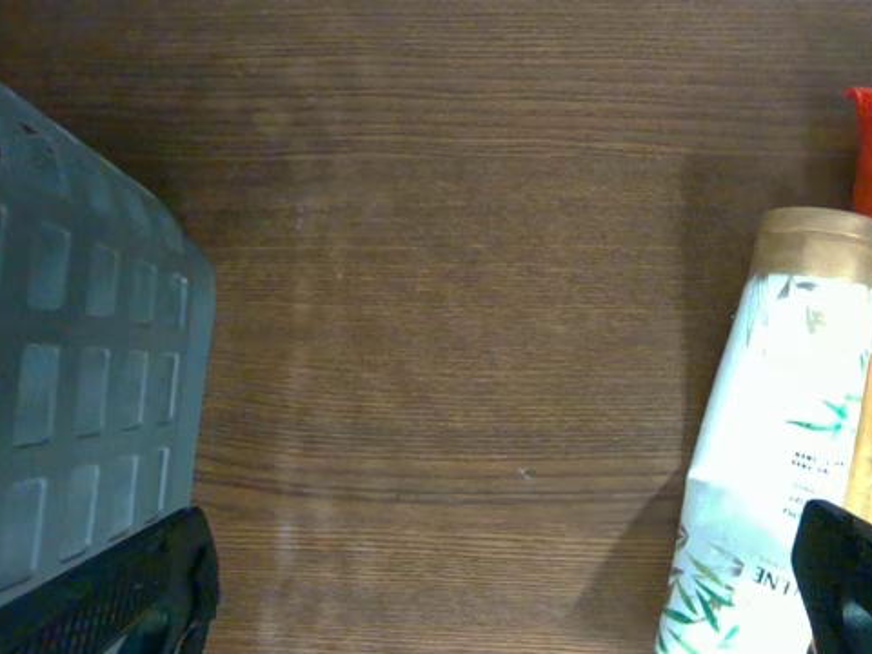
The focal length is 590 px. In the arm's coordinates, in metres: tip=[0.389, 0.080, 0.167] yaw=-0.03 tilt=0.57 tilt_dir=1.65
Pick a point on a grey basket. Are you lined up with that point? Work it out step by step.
Grey basket: at (73, 297)
Spot straight below the gripper: (531, 447)
Offset right in the image ≈ -0.131 m
Offset up in the image ≈ 0.049 m
Image right, in the arm's axes = (cos(yaw), sin(yaw)) = (cos(-0.03), sin(-0.03)) = (1.000, -0.030)
Image up, in the arm's axes = (-sin(yaw), cos(yaw)) = (0.030, 1.000)
Move = offset right × image right + offset up × image up = -0.131 × (1.000, -0.030) + 0.049 × (0.030, 1.000) = (-0.130, 0.053) m
Target = tip + move = (0.389, 0.080) + (-0.130, 0.053) = (0.259, 0.133) m
Distance to move = √((-0.130)² + 0.053²) = 0.140 m
Lined up (within 0.02 m)? 0.140 ≥ 0.02, so no
